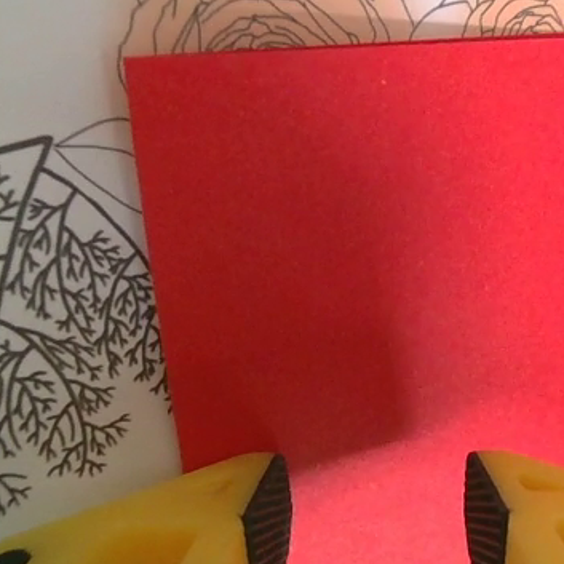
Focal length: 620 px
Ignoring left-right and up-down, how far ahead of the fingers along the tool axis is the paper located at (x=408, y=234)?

1.5 centimeters

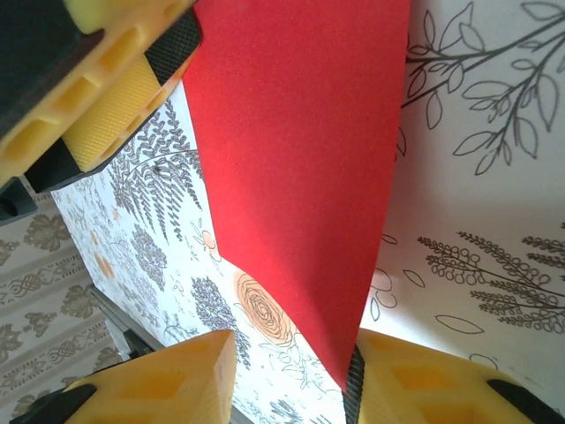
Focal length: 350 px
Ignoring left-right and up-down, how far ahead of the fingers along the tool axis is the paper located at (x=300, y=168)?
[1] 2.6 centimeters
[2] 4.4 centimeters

1

